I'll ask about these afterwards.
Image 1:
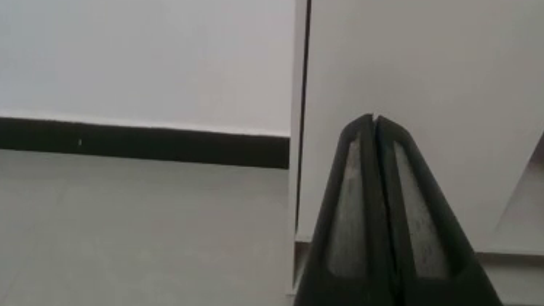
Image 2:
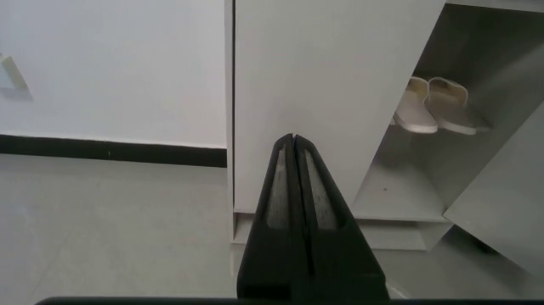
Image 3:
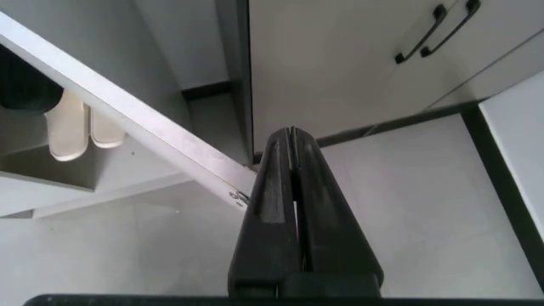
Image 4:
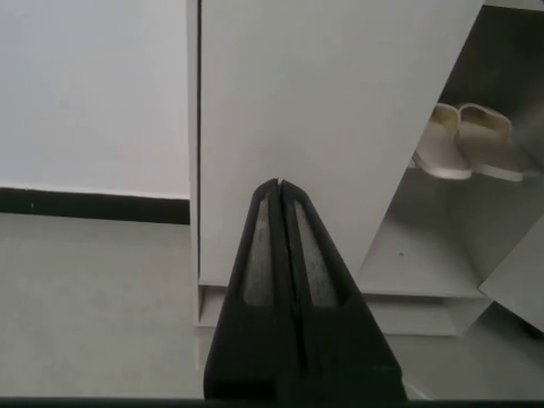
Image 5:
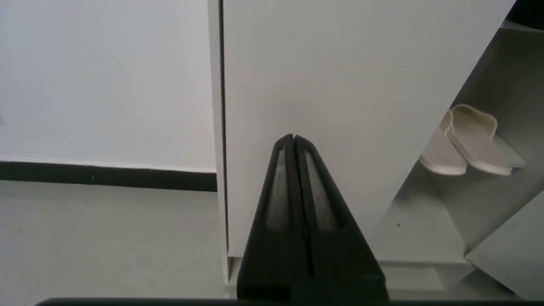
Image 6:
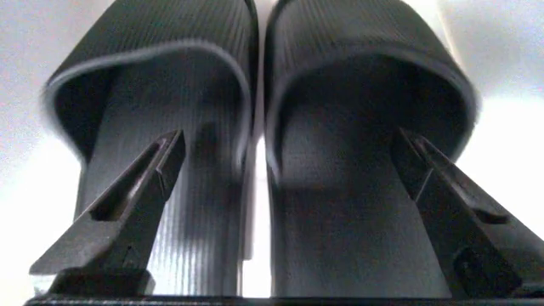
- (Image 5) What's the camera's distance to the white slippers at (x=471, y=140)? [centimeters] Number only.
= 45.8
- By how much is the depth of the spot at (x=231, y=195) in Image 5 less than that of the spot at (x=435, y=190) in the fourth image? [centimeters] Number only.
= 44.0
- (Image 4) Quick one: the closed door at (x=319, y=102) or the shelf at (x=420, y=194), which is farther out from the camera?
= shelf
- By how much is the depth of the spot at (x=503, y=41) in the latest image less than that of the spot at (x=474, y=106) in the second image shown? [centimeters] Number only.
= 38.7
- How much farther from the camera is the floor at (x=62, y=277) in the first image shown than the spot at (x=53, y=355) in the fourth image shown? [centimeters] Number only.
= 13.3
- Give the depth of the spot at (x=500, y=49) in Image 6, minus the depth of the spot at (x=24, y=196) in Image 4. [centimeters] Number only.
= -57.2
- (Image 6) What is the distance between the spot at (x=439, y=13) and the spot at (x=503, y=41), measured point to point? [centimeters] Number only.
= 5.4
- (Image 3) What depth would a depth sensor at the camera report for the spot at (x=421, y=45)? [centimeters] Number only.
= 39.8
